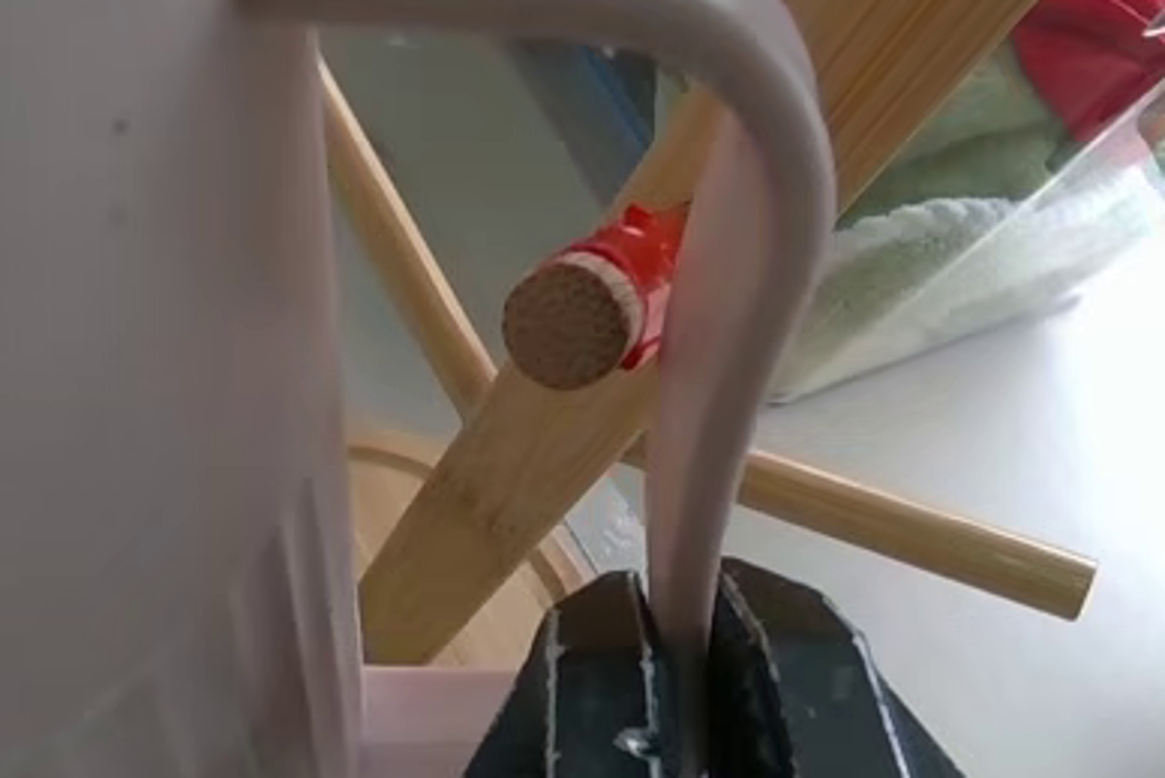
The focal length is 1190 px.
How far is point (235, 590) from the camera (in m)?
0.083
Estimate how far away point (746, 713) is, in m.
0.075
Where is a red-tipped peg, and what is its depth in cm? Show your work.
Pixel: (584, 307)
Edges: (570, 243), (645, 356)
Span in pixels = √((645 - 570)² + (356 - 243)²) = 136 px
True span ≈ 1.2 cm
Depth = focal length × true span / span in pixels = 1190 × 1.2 / 136 = 10.5 cm
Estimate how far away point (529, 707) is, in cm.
7.6
